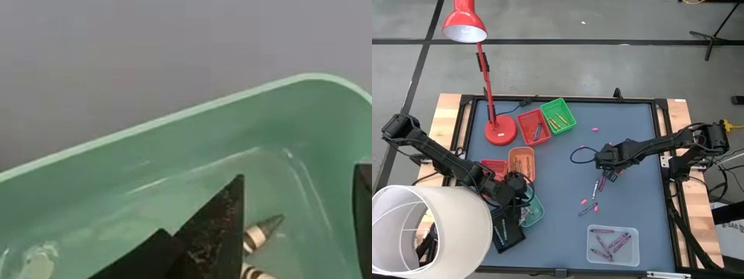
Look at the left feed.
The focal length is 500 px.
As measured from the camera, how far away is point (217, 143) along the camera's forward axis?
0.651ft

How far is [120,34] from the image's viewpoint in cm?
22.5

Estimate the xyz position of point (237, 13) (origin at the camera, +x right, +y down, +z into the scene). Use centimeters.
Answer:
(2.5, -6.1, 23.9)

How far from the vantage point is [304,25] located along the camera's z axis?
24.4 cm

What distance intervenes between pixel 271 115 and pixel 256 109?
13 mm

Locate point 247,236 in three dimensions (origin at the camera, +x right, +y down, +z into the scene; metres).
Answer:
(0.025, 0.038, 0.200)

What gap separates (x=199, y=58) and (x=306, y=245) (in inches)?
3.75

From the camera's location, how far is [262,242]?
20.2cm

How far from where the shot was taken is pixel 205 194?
210 mm

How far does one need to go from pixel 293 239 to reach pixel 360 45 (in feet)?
0.351

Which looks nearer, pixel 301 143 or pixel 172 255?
pixel 172 255

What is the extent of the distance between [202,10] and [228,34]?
0.017 meters

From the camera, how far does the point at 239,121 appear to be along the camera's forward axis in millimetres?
181

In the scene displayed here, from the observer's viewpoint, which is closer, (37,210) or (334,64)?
(37,210)

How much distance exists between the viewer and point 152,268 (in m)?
0.064

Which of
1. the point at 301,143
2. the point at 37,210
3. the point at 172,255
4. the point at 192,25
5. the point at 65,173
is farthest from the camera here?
the point at 192,25

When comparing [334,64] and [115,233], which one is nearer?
[115,233]

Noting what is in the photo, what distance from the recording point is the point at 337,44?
246 mm

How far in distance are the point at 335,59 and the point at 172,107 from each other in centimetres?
8.7

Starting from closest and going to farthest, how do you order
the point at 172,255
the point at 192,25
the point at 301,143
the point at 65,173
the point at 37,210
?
the point at 172,255 < the point at 65,173 < the point at 37,210 < the point at 301,143 < the point at 192,25

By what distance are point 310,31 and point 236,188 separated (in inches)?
6.87

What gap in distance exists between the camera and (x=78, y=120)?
21.3 centimetres

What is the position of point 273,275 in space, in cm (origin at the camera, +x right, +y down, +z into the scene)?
(3.6, 5.5, 20.7)
